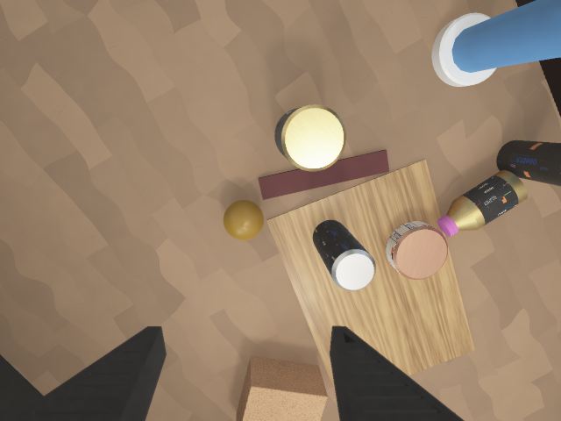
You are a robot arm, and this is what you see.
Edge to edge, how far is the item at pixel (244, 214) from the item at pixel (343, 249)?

7.9 cm

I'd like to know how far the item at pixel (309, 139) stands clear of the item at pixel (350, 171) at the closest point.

0.9 cm

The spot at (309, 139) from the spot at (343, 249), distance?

13.2 cm

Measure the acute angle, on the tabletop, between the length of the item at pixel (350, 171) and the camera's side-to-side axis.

12°

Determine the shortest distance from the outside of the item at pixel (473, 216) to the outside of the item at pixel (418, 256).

0.6 cm

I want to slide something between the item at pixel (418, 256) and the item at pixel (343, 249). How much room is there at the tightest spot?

6.4 cm

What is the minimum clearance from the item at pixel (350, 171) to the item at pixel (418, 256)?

8.5 cm

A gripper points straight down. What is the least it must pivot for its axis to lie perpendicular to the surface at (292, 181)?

0°

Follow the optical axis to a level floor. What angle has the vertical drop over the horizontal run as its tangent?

75°

